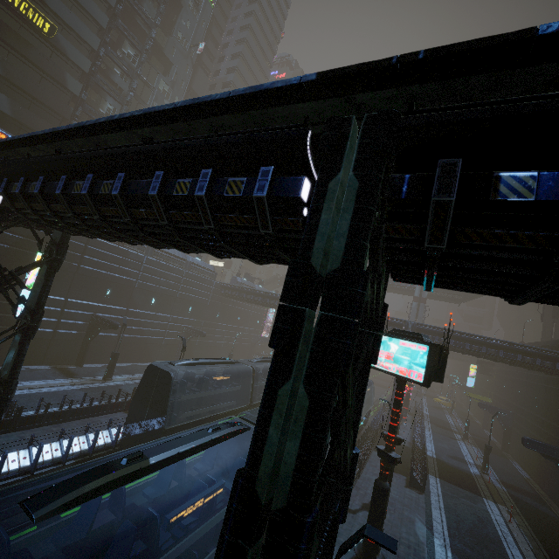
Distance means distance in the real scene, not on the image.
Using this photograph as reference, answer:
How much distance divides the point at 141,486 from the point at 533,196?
10472 millimetres

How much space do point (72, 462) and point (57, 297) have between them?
1627 cm

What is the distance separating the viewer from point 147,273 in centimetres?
3159

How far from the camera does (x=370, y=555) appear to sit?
32.6 feet

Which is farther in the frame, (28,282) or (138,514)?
(28,282)

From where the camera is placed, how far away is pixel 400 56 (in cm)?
325

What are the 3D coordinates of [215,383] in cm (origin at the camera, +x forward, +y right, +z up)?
(1981, -455, -740)

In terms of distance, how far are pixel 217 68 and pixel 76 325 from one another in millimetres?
51138

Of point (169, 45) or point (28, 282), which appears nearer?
point (28, 282)

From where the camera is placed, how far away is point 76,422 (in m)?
16.6

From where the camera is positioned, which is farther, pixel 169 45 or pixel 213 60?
pixel 213 60

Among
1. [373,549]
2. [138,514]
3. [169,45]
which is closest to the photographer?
[138,514]

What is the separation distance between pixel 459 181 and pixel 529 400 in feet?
134

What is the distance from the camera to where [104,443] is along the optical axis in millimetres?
14664

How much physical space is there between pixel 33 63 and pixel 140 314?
2701 centimetres

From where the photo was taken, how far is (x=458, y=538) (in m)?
14.9

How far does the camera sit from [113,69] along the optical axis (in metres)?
36.8

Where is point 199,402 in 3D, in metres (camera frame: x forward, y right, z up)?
(18.78, -5.37, -8.25)

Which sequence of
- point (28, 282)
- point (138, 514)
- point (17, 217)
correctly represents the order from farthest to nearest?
point (28, 282), point (17, 217), point (138, 514)

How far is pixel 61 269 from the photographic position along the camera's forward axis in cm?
2411

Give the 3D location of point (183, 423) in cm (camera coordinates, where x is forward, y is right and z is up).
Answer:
(1504, -515, -773)

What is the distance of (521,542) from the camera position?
15938 millimetres

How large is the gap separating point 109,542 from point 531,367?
3306 centimetres
